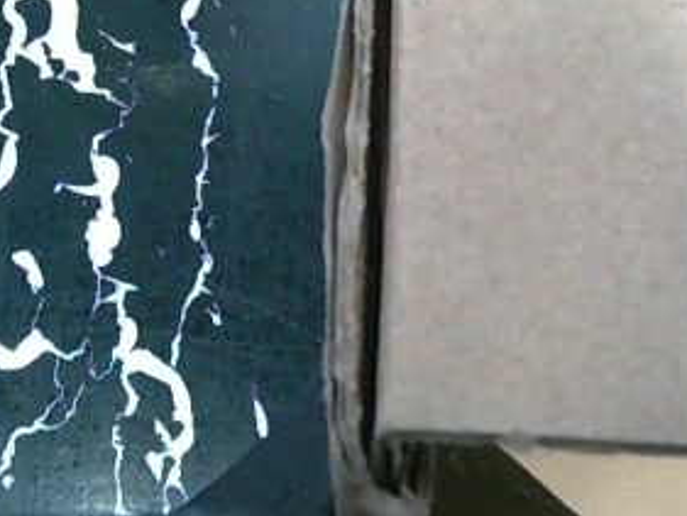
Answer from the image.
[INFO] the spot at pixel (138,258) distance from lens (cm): 24.1
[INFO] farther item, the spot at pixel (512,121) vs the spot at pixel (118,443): spot at pixel (118,443)
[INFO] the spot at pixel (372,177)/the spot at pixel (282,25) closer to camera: spot at pixel (372,177)
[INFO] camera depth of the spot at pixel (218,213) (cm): 24.2
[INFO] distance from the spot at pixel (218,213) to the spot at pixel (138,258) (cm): 2.3
